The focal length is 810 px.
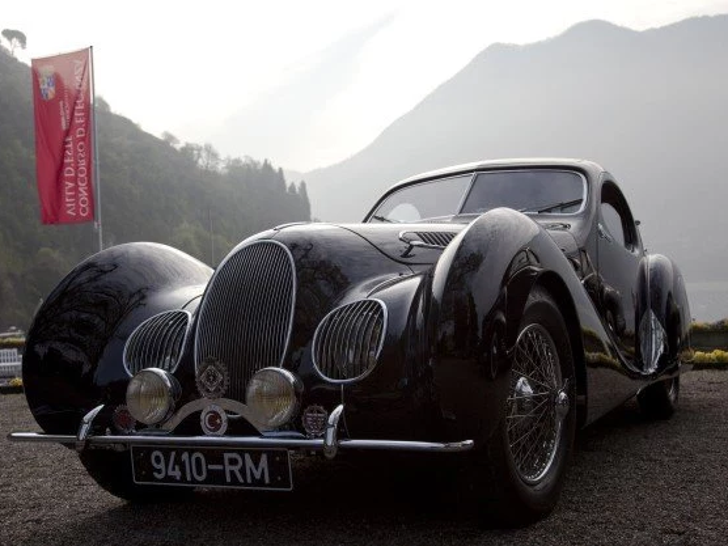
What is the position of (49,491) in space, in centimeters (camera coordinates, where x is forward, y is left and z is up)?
(437, 169, -117)

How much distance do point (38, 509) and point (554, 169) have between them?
3.62m

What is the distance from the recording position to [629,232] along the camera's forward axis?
5978 mm

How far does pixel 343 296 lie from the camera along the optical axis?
3293 mm

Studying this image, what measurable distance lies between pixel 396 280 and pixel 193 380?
3.05 ft

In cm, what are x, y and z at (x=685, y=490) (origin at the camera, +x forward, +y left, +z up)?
(369, -146, -99)

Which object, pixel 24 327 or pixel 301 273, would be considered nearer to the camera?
pixel 301 273

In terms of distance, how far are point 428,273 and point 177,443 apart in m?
1.17

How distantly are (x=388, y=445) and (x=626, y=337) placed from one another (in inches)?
111

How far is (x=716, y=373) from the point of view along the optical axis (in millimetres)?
9441

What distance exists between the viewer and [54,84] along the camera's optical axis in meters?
20.3

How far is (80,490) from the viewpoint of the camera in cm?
437

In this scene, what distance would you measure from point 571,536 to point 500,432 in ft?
1.56

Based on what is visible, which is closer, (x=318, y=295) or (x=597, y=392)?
(x=318, y=295)

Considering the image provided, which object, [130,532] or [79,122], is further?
[79,122]

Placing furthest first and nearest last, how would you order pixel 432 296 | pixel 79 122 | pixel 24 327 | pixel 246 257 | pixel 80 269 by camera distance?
pixel 24 327
pixel 79 122
pixel 80 269
pixel 246 257
pixel 432 296

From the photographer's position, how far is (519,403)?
3239mm

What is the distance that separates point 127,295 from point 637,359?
3.18m

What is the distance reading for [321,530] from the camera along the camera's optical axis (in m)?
3.25

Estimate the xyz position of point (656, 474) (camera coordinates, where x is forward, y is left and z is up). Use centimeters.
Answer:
(406, -146, -101)

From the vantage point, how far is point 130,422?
11.4 ft

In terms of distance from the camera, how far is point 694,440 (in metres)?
5.03

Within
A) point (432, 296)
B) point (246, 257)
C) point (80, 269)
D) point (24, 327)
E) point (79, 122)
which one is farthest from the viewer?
point (24, 327)
